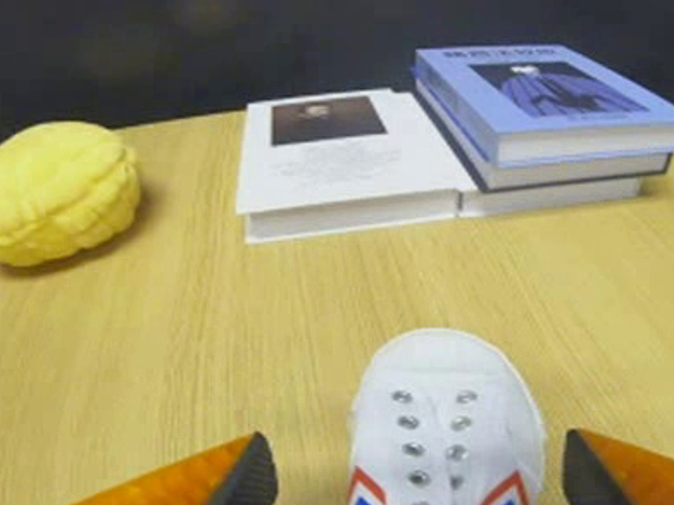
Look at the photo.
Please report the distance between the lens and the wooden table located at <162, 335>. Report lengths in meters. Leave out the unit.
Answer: 0.348
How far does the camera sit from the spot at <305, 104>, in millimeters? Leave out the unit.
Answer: 616
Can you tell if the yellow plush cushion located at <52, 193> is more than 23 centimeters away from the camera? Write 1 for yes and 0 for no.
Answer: 1
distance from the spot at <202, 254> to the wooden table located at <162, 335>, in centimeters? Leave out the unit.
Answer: 9.6
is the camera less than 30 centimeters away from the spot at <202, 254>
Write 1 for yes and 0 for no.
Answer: 0
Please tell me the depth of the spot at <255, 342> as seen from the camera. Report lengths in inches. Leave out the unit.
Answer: 13.3
